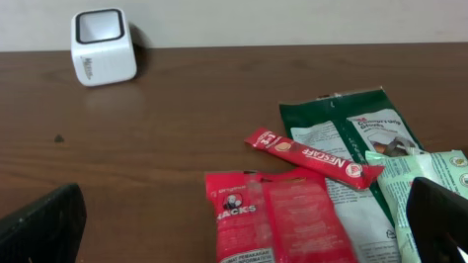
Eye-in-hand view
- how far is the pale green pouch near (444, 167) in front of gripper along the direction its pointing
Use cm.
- 14.7 centimetres
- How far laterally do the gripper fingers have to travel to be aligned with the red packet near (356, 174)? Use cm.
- 10.3 centimetres right
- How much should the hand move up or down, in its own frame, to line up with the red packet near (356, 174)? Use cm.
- 11.4 centimetres down
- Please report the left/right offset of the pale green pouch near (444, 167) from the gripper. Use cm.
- 17.1 centimetres right
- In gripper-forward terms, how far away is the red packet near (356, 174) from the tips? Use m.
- 0.158 metres
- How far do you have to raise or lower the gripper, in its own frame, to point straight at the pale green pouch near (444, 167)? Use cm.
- 9.8 centimetres down
